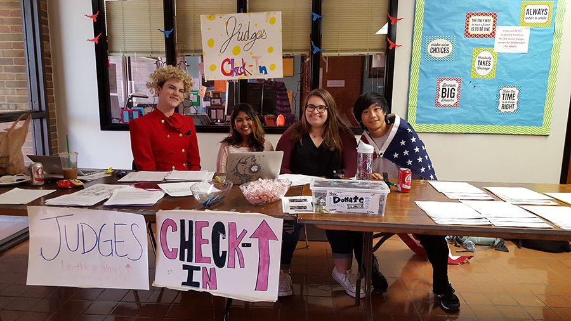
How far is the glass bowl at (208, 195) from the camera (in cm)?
163.3
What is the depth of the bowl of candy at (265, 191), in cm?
161.4
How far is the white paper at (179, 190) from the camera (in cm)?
180.1
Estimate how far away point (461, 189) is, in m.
1.883
